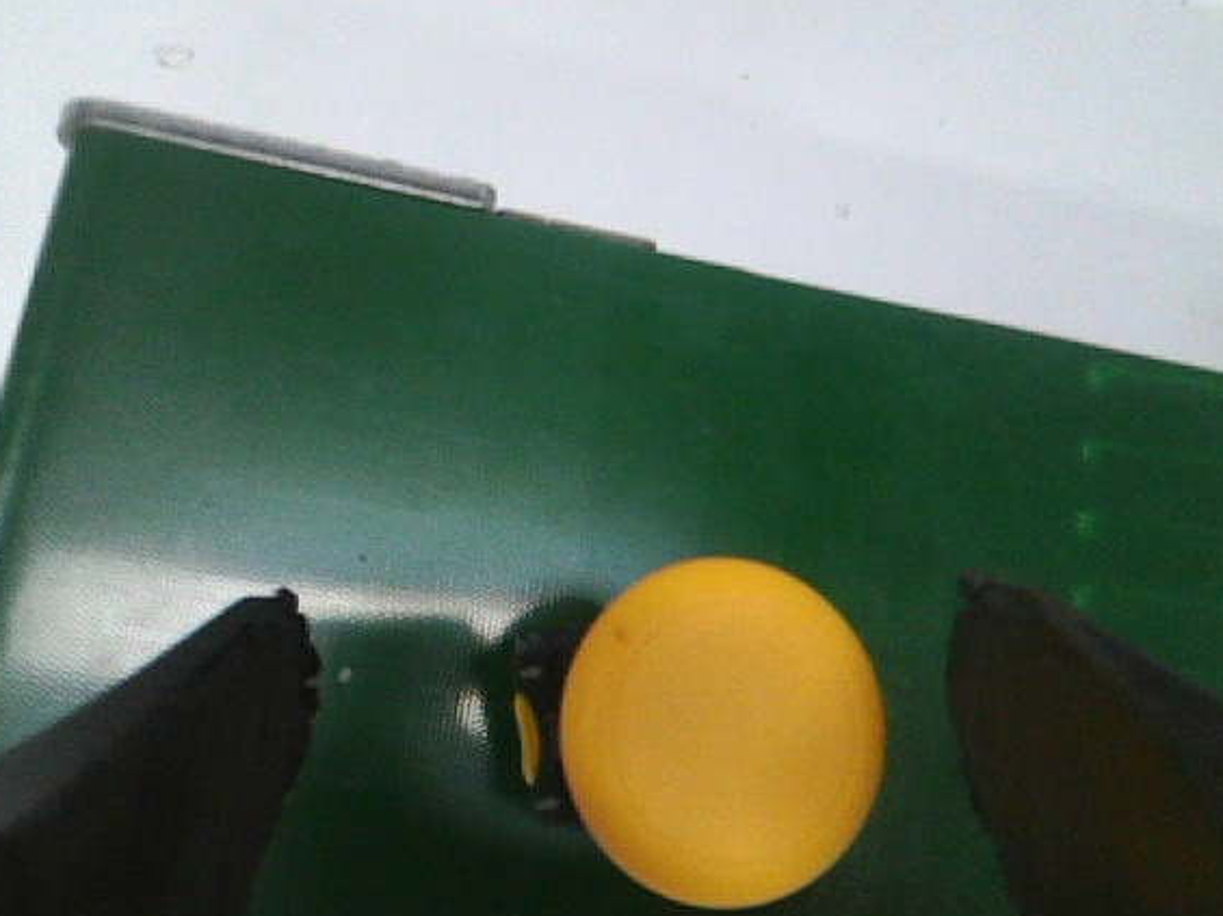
Q1. What's the grasp width for the yellow button at [721, 711]? Roughly is fine.
A1. approximately 0.04 m

Q2. How far is the yellow button at [721, 711] from where the picture was taken? Roughly is fine.
A2. approximately 0.12 m

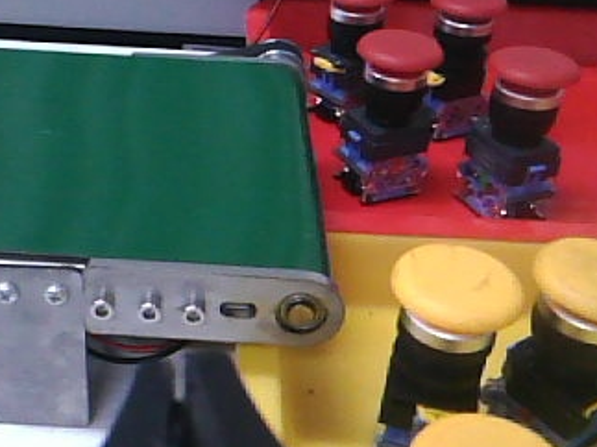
Q3. What's the grasp width for the small red-capped push button at [400, 58]? Roughly is fine.
A3. approximately 0.03 m

Q4. How far is the small red-capped push button at [400, 58] from where the picture was taken? Roughly is fine.
A4. approximately 0.40 m

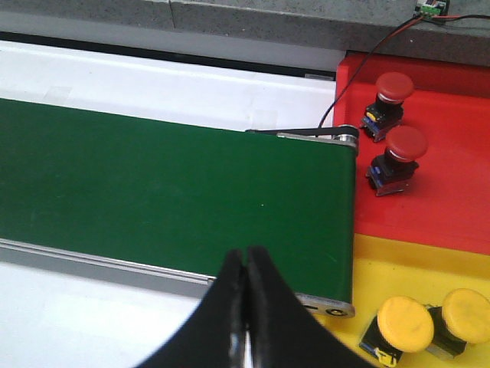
Q5. How far is the yellow tray at [390, 267] from where the picture was taken? Roughly is fine.
A5. approximately 0.37 m

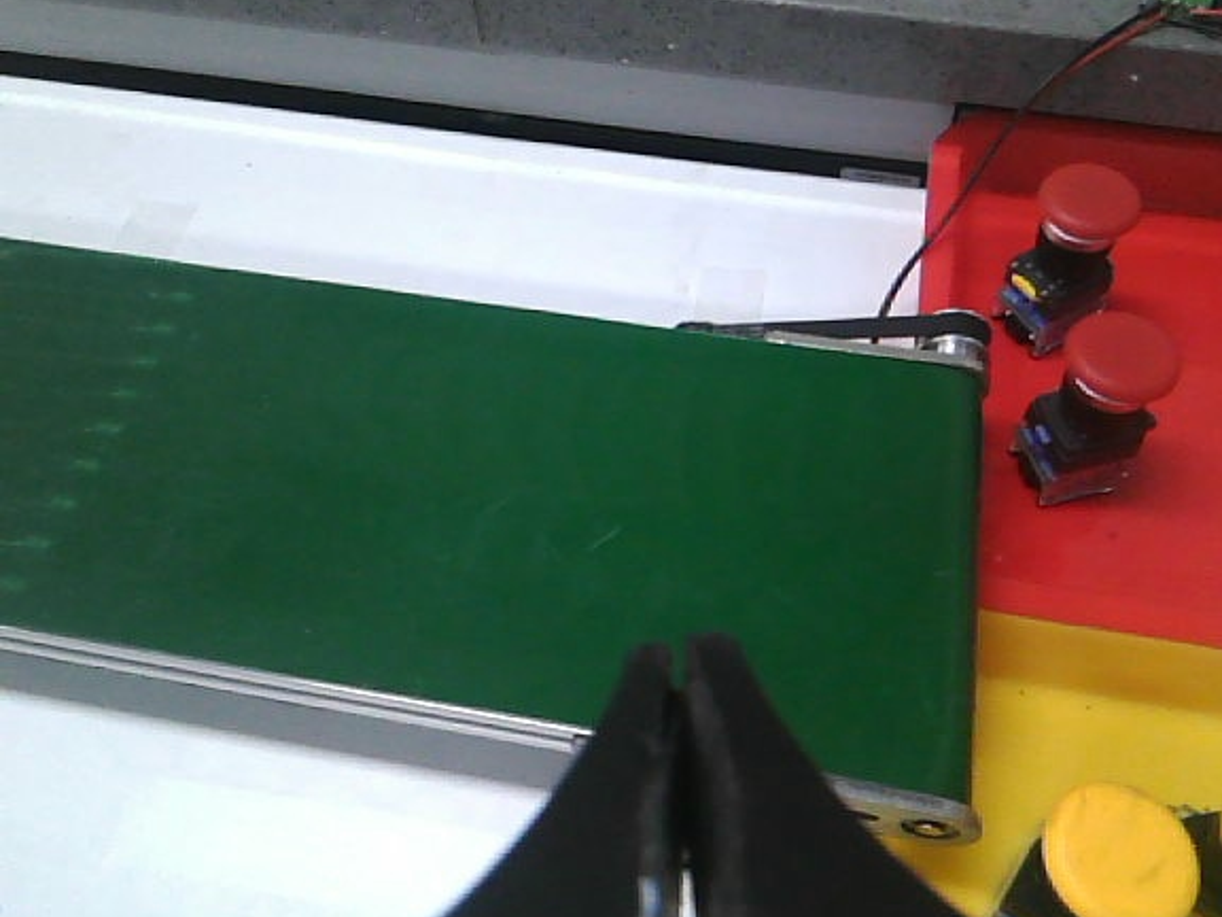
Q6. How far is the yellow tray from where the picture was taken? Roughly is fine.
A6. approximately 0.36 m

